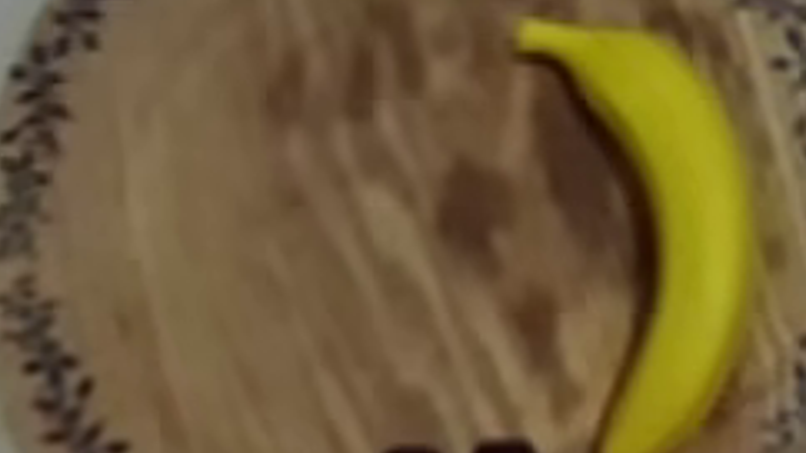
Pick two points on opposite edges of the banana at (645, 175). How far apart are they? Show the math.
True size ≈ 14.2 cm
Edge pixels: (618, 29), (694, 435)
Size in pixels = √((694 − 618)² + (435 − 29)²) = 413 px
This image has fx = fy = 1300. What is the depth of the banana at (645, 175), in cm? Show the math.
Depth = focal length × true size ÷ size in pixels = 1300 × 14.2 ÷ 413 = 44.7 cm
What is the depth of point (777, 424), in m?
0.412
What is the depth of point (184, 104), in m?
0.471
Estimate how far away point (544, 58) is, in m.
0.464
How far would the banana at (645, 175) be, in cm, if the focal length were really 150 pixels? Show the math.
Depth = focal length × true size ÷ size in pixels = 150 × 14.2 ÷ 413 = 5.2 cm
